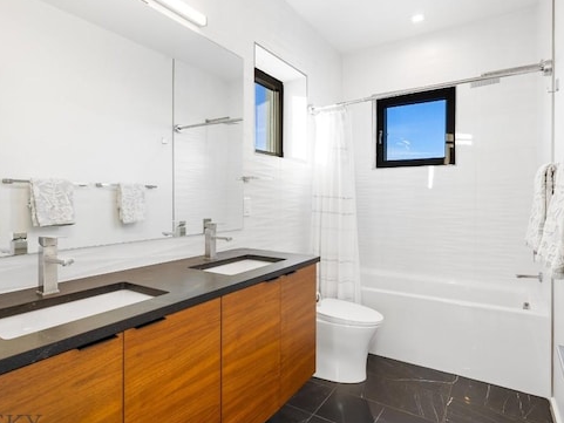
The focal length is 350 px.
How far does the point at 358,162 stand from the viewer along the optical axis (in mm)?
3265

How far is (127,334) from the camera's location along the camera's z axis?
953mm

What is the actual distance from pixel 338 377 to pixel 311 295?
77cm

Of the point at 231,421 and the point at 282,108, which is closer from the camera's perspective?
the point at 231,421

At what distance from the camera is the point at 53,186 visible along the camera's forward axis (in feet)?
4.14

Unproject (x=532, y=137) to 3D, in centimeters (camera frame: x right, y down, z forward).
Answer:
(182, -54, 260)

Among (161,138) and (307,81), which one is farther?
(307,81)

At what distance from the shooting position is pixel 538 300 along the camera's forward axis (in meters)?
2.45

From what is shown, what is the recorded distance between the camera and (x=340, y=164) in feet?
9.19

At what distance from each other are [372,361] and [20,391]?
2.46 meters

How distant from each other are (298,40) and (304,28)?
0.55ft

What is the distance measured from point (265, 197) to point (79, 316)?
56.9 inches

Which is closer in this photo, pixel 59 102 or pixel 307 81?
pixel 59 102

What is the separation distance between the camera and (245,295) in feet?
4.66

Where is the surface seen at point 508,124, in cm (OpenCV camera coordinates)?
(169, -65, 267)

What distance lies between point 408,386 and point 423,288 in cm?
83

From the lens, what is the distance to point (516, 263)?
2.63 meters

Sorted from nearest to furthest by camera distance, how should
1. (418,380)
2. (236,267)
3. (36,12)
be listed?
(36,12) → (236,267) → (418,380)

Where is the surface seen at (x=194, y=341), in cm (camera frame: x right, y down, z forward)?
(-29, 43, 117)

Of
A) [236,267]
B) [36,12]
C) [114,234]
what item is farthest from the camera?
[236,267]

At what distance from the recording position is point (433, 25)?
111 inches

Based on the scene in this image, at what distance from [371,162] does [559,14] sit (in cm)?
160

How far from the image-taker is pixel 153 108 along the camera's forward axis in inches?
65.4
